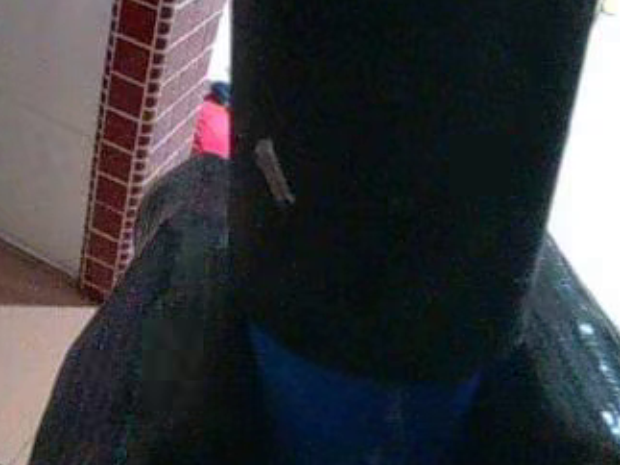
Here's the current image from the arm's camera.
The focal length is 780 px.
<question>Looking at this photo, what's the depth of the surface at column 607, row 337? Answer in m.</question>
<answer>It's 0.07 metres away.</answer>
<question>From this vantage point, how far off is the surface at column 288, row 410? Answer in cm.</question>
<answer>Approximately 6 centimetres.</answer>
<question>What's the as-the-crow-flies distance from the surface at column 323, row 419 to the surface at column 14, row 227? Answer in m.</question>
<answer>It comes to 1.15 metres.</answer>
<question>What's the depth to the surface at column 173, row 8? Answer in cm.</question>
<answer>I'd estimate 83 centimetres.</answer>
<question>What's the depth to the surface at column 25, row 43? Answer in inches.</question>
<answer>Roughly 37 inches from the viewpoint.</answer>
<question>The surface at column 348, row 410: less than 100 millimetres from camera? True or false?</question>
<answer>true</answer>
